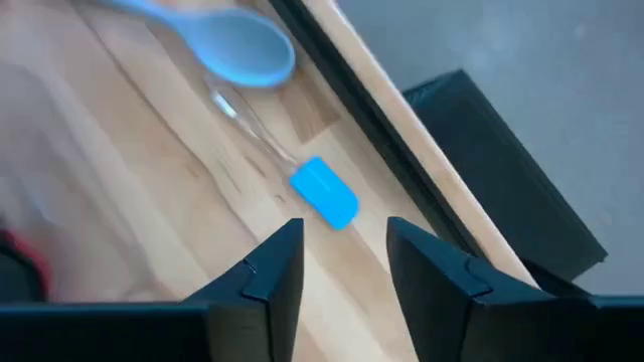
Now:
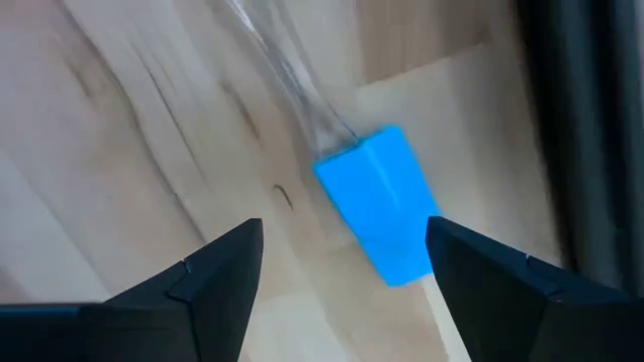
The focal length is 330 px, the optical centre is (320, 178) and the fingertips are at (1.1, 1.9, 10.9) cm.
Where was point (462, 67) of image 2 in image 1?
[335, 131]
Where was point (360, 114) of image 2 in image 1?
[303, 156]
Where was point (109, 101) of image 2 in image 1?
[203, 177]
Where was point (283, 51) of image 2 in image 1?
[267, 140]
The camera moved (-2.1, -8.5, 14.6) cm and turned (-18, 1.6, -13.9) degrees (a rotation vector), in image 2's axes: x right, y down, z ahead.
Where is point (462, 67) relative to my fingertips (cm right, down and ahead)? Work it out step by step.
Match in image 1: (335, 131)
Lens distortion: small
With the camera's turn undone = (335, 131) rotated by (18, -1.6, 13.9) degrees = (352, 22)
Parallax in x = 352 − 462 = -110 px
Pixels from centre = 352 − 320 = 32 px
Depth = (focal length × move right − pixels from centre × move ahead) ÷ parallax = (330 × (-2.1) − 32 × 14.6) ÷ (-110) = (-693 − 467.2) ÷ (-110) = -1160.2 ÷ (-110) = 10.5 cm
Right of the camera = (x − centre x) × depth ÷ focal length = (462 − 320) × 10.5 ÷ 330 = 4.5 cm
Down from the camera = (y − centre y) × depth ÷ focal length = (67 − 178) × 10.5 ÷ 330 = -3.5 cm
Offset = (right, down, depth) − fingertips = (4.5, -3.5, 10.5) − (1.1, 1.9, 10.9) = (3.4, -5.4, -0.4) cm
If I closed now, would that point be between the fingertips? no
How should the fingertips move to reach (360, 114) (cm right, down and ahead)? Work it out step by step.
Match in image 1: (303, 156)
Lens distortion: small
With the camera's turn undone = (303, 156) rotated by (18, -1.6, 13.9) degrees = (312, 42)
Parallax in y = 42 − 114 = -72 px
Pixels from centre = 42 − 178 = -136 px
Depth = (focal length × move down − pixels from centre × move ahead) ÷ parallax = (330 × (-8.5) − (-136) × 14.6) ÷ (-72) = (-2805 − (-1985.6)) ÷ (-72) = -819.4 ÷ (-72) = 11.4 cm
Right of the camera = (x − centre x) × depth ÷ focal length = (360 − 320) × 11.4 ÷ 330 = 1.4 cm
Down from the camera = (y − centre y) × depth ÷ focal length = (114 − 178) × 11.4 ÷ 330 = -2.2 cm
Offset = (right, down, depth) − fingertips = (1.4, -2.2, 11.4) − (1.1, 1.9, 10.9) = (0.3, -4.1, 0.5) cm
If I closed now, would that point be between the fingertips? no
